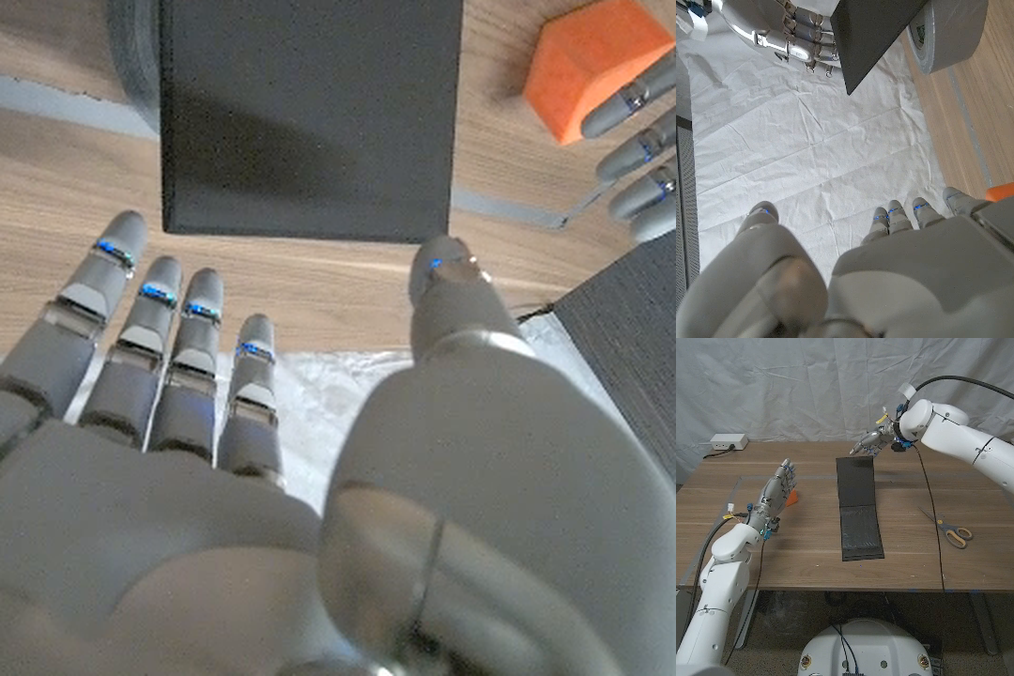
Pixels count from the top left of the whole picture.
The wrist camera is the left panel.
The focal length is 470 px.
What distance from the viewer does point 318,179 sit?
16.5cm

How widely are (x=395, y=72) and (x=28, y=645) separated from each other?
18.6cm

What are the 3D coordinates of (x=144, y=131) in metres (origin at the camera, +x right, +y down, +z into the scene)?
(-0.121, -0.119, 0.274)

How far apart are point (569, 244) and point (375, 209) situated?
54.4 centimetres

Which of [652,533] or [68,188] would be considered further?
[68,188]

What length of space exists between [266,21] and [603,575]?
15.4 centimetres

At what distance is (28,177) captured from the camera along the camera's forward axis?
0.27 meters

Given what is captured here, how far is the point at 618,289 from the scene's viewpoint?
6.197 feet

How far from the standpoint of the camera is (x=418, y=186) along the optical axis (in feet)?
0.64

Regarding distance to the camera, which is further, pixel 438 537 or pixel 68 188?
pixel 68 188

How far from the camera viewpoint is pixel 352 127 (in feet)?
0.56

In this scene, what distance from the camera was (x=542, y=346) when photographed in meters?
0.95

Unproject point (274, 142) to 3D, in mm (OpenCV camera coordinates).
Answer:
(-22, -60, 153)

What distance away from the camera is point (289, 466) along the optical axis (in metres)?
0.53

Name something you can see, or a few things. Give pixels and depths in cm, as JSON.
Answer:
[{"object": "album", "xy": [308, 84], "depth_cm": 15.7}]

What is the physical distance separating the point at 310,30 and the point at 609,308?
201.0 cm

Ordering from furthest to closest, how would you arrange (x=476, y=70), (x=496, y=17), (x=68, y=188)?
(x=476, y=70), (x=496, y=17), (x=68, y=188)

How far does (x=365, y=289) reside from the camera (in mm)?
552
